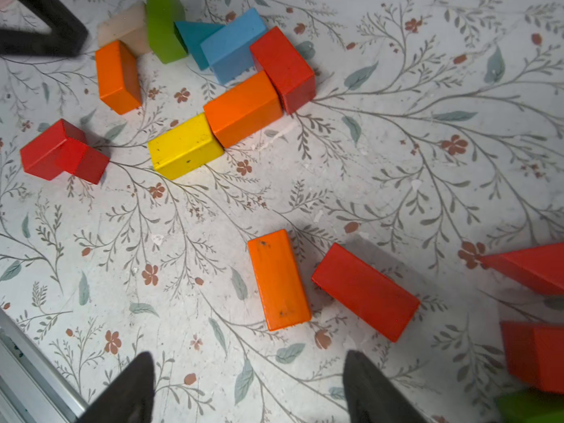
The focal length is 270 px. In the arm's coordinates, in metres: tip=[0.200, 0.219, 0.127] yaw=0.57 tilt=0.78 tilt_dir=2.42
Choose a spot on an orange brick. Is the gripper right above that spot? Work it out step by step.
Orange brick: at (283, 296)
Spot straight below the gripper: (295, 331)
Gap right in the image ≈ -0.004 m
Gap up in the image ≈ 0.024 m
Image right, in the arm's axes = (cos(yaw), sin(yaw)) = (cos(0.57), sin(0.57)) = (0.842, 0.540)
Image up, in the arm's axes = (-sin(yaw), cos(yaw)) = (-0.540, 0.842)
Move = gap right × image right + gap up × image up = -0.004 × (0.842, 0.540) + 0.024 × (-0.540, 0.842) = (-0.016, 0.018) m
New position = tip + move = (0.200, 0.219) + (-0.016, 0.018) = (0.184, 0.237) m
Length of the move = √((-0.016)² + 0.018²) = 0.024 m
Lined up (within 0.02 m)? 0.024 ≥ 0.02, so no
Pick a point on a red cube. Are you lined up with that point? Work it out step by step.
Red cube: at (277, 58)
Spot straight below the gripper: (295, 331)
Gap right in the image ≈ -0.003 m
Gap up in the image ≈ 0.200 m
Image right, in the arm's axes = (cos(yaw), sin(yaw)) = (cos(0.57), sin(0.57)) = (0.842, 0.540)
Image up, in the arm's axes = (-sin(yaw), cos(yaw)) = (-0.540, 0.842)
Move = gap right × image right + gap up × image up = -0.003 × (0.842, 0.540) + 0.200 × (-0.540, 0.842) = (-0.111, 0.167) m
New position = tip + move = (0.200, 0.219) + (-0.111, 0.167) = (0.089, 0.386) m
Length of the move = √((-0.111)² + 0.167²) = 0.201 m
Lined up (within 0.02 m)? 0.201 ≥ 0.02, so no
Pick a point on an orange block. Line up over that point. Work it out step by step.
Orange block: at (245, 109)
Spot straight below the gripper: (295, 331)
Gap right in the image ≈ -0.032 m
Gap up in the image ≈ 0.162 m
Image right, in the arm's axes = (cos(yaw), sin(yaw)) = (cos(0.57), sin(0.57)) = (0.842, 0.540)
Image up, in the arm's axes = (-sin(yaw), cos(yaw)) = (-0.540, 0.842)
Move = gap right × image right + gap up × image up = -0.032 × (0.842, 0.540) + 0.162 × (-0.540, 0.842) = (-0.114, 0.119) m
New position = tip + move = (0.200, 0.219) + (-0.114, 0.119) = (0.086, 0.338) m
Length of the move = √((-0.114)² + 0.119²) = 0.165 m
Lined up already (within 0.02 m)? 0.165 ≥ 0.02, so no
